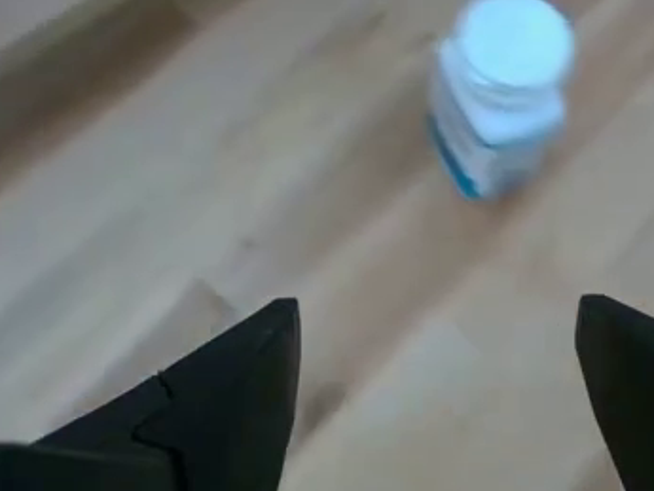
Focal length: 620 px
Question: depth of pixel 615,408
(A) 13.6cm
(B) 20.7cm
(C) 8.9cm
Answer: (C) 8.9cm

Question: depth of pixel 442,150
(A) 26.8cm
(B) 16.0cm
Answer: (A) 26.8cm

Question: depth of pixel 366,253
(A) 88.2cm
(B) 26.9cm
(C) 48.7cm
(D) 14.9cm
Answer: (B) 26.9cm

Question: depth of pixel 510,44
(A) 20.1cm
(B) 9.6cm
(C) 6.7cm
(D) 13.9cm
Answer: (A) 20.1cm

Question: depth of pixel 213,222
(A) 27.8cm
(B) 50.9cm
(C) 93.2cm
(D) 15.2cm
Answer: (A) 27.8cm

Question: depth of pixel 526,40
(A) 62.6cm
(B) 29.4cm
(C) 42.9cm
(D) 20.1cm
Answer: (D) 20.1cm

